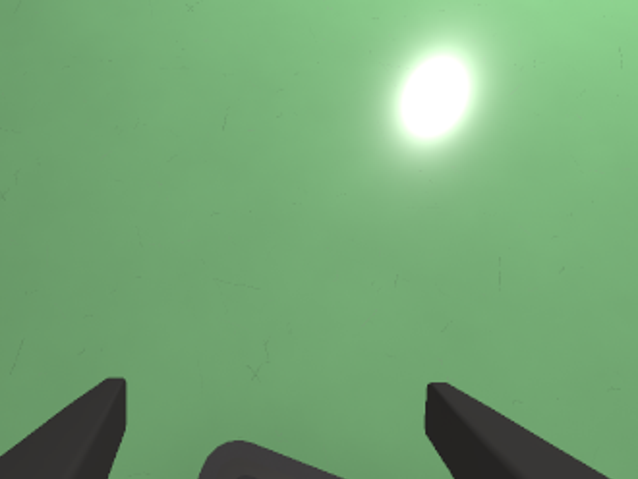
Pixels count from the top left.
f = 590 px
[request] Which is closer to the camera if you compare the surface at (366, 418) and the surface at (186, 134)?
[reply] The surface at (366, 418)
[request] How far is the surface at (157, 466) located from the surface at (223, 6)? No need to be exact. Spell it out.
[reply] Twenty-nine centimetres
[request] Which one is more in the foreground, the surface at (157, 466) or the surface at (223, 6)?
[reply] The surface at (157, 466)
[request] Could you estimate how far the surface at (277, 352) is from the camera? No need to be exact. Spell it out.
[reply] Twenty-nine centimetres
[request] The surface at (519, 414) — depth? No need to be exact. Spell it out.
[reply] Twenty-nine centimetres
